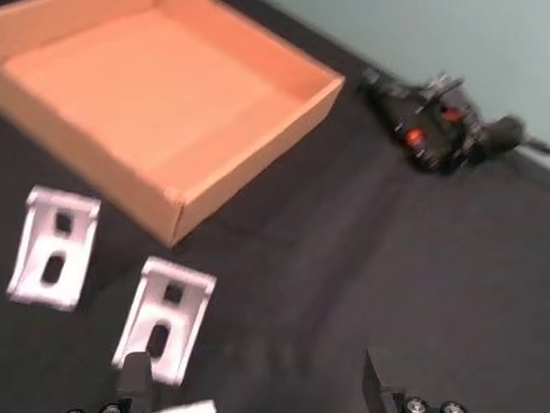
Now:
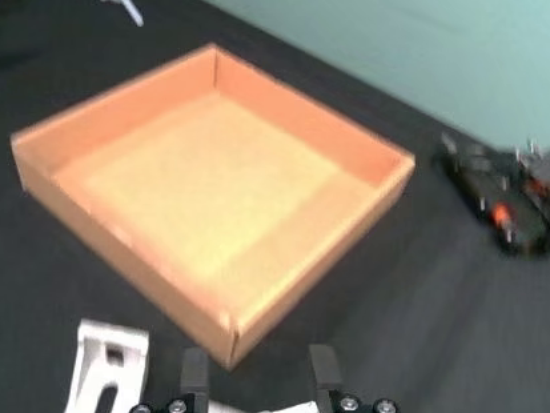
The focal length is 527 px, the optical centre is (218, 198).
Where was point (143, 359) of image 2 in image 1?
[92, 224]
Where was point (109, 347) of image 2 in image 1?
[60, 211]
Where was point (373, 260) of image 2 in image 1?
[302, 166]
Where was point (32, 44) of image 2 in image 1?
out of view
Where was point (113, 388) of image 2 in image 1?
[61, 258]
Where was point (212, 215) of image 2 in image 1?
[154, 117]
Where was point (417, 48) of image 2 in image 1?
[343, 4]
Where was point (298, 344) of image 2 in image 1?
[235, 230]
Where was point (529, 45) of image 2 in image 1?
[441, 7]
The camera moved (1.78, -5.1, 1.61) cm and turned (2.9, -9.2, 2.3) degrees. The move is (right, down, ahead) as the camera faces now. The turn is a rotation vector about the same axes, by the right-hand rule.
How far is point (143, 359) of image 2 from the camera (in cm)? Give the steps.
Match in image 1: (92, 224)
Lens distortion: small
With the camera's turn undone = (92, 224) rotated by (-2.9, 9.2, -2.3) degrees = (180, 253)
Disparity in y = 253 - 359 = -106 px
Pixels from centre = 253 - 198 = 55 px
Depth = (focal length * move down - pixels from centre * move ahead) / disparity = (527 * (-5.1) - 55 * 1.61) / (-106) = (-2687.7 - 88.55) / (-106) = -2776.25 / (-106) = 26.2 cm
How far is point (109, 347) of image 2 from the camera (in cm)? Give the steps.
Match in image 1: (60, 211)
Lens distortion: small
With the camera's turn undone = (60, 211) rotated by (-2.9, 9.2, -2.3) degrees = (150, 241)
Disparity in y = 241 - 347 = -106 px
Pixels from centre = 241 - 198 = 43 px
Depth = (focal length * move down - pixels from centre * move ahead) / disparity = (527 * (-5.1) - 43 * 1.61) / (-106) = (-2687.7 - 69.23) / (-106) = -2756.93 / (-106) = 26.0 cm
